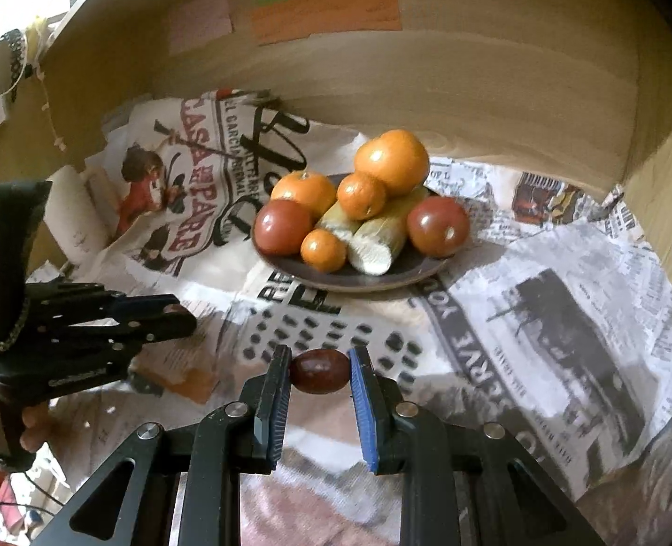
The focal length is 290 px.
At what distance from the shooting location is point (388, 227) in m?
0.215

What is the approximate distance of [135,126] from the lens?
0.997 ft

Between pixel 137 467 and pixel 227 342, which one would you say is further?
pixel 227 342

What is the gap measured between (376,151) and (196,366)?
215 mm

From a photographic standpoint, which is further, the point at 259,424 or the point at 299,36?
the point at 299,36

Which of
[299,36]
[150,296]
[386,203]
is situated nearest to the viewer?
[150,296]

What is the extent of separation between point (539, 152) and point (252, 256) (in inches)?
14.33

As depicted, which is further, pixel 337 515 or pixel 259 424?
pixel 337 515

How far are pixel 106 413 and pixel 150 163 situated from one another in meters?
0.334

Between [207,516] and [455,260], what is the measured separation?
242 millimetres

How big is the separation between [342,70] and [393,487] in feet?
1.364

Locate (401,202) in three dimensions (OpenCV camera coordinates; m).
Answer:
(0.056, -0.060, 0.238)

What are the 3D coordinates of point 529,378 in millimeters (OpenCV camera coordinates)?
(128, 66, 150)

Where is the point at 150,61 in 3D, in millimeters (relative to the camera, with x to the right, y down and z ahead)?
(-338, -406, 351)

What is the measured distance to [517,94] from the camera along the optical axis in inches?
9.59

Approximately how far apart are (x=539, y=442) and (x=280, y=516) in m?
0.144

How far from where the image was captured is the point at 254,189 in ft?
1.155

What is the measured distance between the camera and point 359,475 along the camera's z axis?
0.387 feet

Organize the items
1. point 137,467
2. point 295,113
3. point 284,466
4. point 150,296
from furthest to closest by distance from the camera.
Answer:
1. point 295,113
2. point 150,296
3. point 284,466
4. point 137,467

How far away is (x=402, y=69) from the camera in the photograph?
0.929ft

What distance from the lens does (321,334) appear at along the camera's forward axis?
0.636 ft

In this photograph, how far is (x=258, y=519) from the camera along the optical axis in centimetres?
10.1

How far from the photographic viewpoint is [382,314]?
0.651 feet
